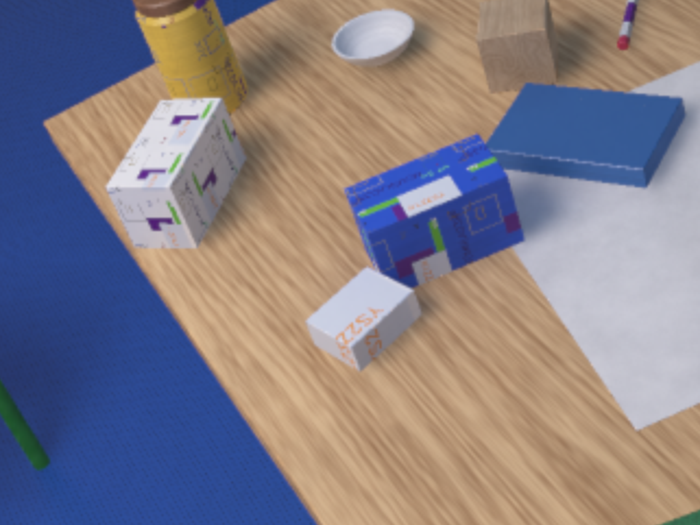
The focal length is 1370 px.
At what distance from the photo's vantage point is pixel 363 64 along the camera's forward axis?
131.2 centimetres

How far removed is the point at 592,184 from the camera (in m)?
1.118

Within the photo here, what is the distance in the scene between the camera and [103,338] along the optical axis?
2.401 metres

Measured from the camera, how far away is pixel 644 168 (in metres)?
1.085

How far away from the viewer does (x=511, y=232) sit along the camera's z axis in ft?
3.542

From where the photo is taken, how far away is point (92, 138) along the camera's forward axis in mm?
1375

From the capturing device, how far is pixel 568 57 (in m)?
1.256

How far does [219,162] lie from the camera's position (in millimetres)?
1228

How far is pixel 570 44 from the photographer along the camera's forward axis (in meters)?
1.270
